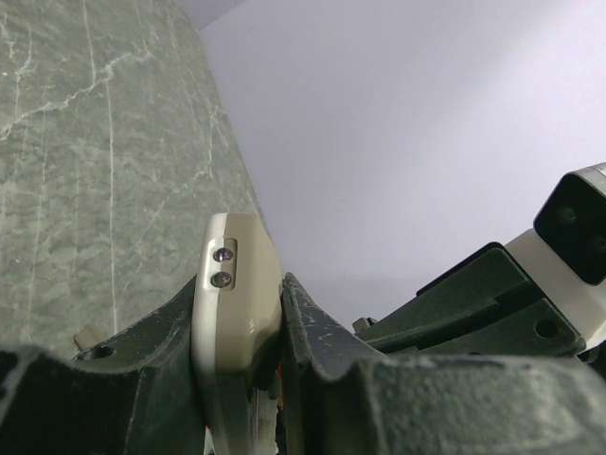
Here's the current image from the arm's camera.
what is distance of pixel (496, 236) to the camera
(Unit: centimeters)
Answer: Estimated at 73.5 cm.
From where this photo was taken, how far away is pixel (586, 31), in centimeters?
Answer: I'd estimate 71.0 cm.
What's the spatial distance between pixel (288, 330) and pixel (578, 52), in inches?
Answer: ~32.5 in
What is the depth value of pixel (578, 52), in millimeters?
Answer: 712 mm or so.
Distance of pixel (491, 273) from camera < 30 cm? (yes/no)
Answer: yes
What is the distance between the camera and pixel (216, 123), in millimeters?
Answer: Around 753 mm.
